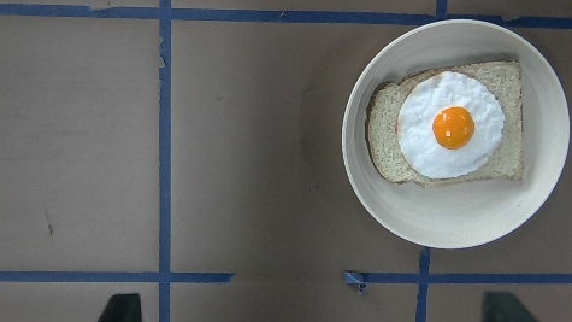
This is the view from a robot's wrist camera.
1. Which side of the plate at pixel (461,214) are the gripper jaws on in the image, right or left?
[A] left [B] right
[A] left
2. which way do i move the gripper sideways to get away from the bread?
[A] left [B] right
[A] left
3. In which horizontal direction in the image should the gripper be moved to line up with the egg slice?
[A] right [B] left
[A] right
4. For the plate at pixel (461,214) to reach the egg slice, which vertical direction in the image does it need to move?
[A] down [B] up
[B] up
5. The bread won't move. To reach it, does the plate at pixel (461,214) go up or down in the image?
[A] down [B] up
[B] up
